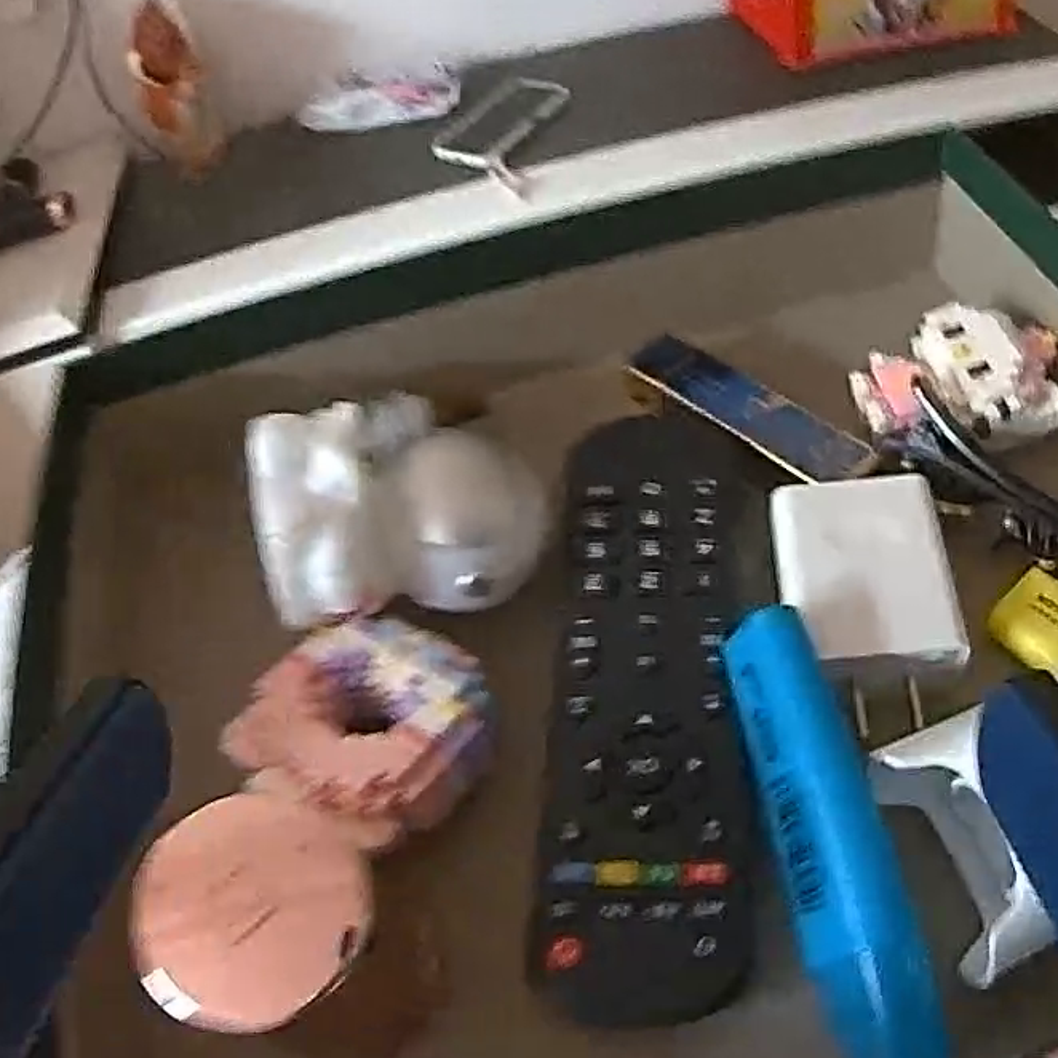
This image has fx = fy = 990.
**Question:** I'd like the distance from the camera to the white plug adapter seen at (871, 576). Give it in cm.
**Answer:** about 20.7 centimetres

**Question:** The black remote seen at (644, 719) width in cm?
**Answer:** about 4.0 centimetres

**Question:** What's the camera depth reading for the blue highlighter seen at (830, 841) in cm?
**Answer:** about 16.3 centimetres

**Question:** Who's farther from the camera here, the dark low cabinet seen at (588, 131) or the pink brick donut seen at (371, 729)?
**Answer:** the dark low cabinet

